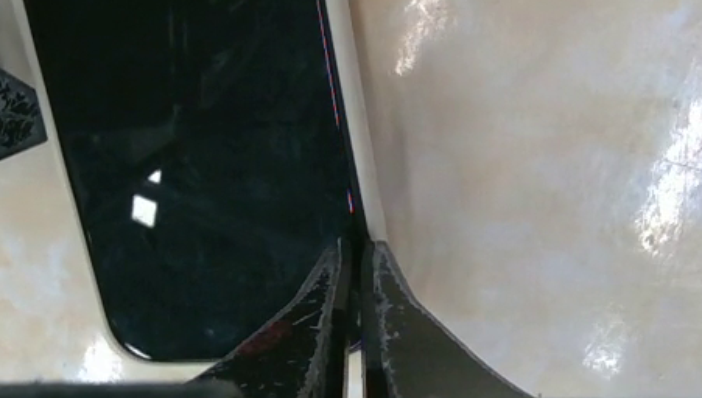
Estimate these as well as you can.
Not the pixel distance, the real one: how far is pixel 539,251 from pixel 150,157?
Approx. 9.6 cm
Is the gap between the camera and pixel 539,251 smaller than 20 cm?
Yep
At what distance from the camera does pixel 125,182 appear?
Approx. 16.9 cm
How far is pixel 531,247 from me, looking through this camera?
Approx. 15.7 cm
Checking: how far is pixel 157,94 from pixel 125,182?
Approx. 2.5 cm
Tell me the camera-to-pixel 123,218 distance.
Approx. 17.3 cm
